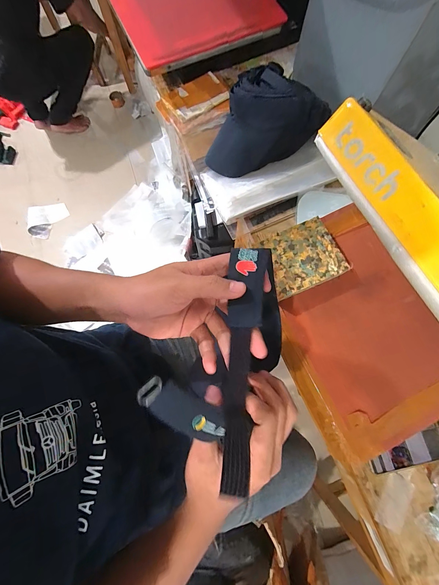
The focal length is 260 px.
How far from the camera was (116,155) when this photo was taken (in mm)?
1573

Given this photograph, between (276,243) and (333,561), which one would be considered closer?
(276,243)

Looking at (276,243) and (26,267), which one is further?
(276,243)

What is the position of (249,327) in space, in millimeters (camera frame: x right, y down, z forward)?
(29, 33, 249)

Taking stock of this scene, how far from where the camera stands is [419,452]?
504 millimetres

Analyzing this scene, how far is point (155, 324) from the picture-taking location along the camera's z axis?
0.28 m

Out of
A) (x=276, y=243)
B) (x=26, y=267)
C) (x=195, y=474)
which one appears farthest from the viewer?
(x=276, y=243)

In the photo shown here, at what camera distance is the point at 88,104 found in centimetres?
167.6

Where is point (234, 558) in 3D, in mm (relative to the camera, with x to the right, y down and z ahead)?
(46, 836, 822)

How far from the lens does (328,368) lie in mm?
428

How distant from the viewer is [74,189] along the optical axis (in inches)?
60.88

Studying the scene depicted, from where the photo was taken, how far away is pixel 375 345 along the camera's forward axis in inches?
17.14

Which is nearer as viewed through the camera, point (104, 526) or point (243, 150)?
point (104, 526)

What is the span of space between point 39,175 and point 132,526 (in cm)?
184.0

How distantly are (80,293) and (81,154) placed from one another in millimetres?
1659

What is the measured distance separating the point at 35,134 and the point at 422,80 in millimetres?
1896

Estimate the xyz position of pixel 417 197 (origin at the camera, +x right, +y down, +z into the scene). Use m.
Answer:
(0.145, -0.069, 0.192)

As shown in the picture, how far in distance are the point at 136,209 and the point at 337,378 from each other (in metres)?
1.36

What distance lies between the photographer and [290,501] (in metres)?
0.56

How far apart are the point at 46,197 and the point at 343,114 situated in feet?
5.81

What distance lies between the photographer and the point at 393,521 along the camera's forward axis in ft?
1.60

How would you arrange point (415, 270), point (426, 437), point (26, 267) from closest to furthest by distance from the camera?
point (415, 270)
point (26, 267)
point (426, 437)

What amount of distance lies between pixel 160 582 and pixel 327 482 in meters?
1.06
